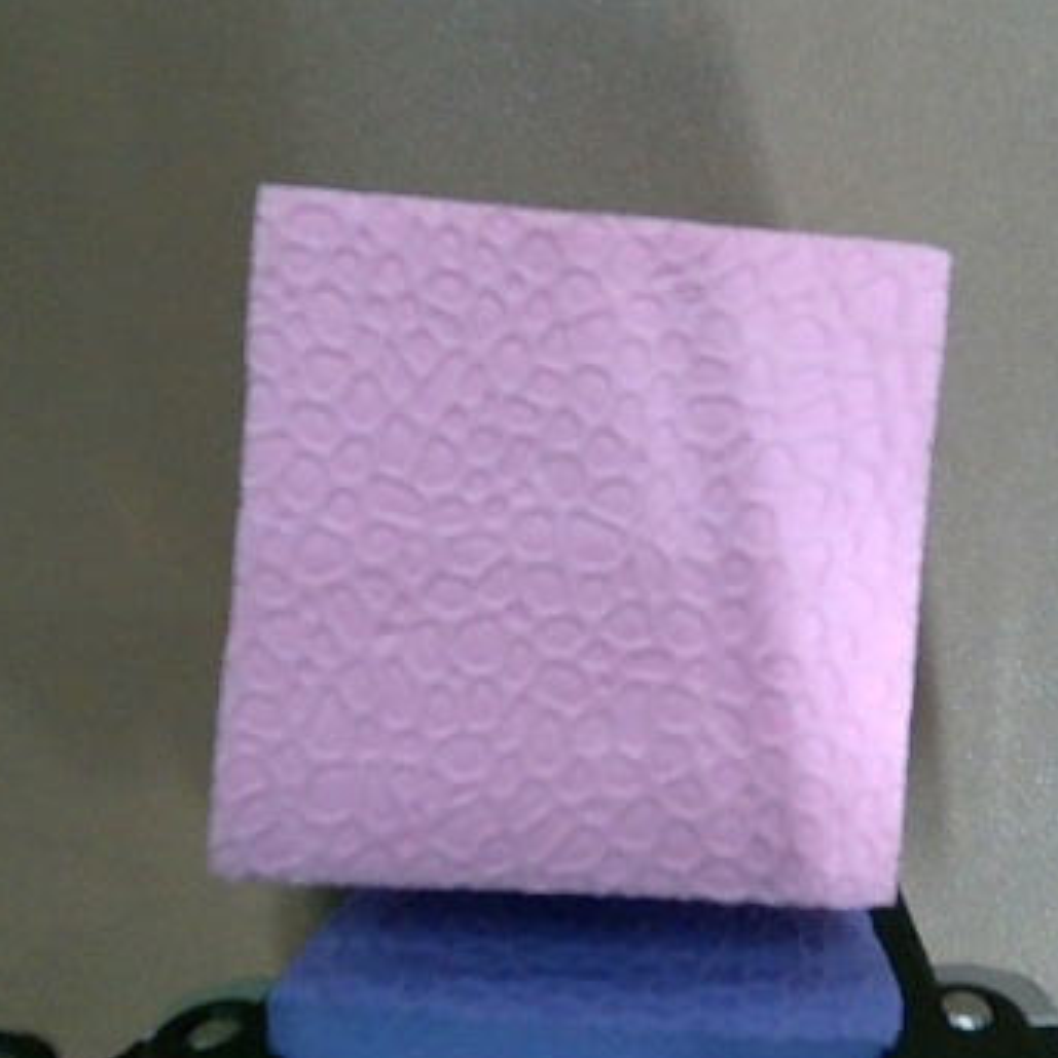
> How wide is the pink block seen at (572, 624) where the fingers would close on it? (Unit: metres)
0.056 metres
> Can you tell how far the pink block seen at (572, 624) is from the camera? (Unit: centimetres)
9.8 centimetres
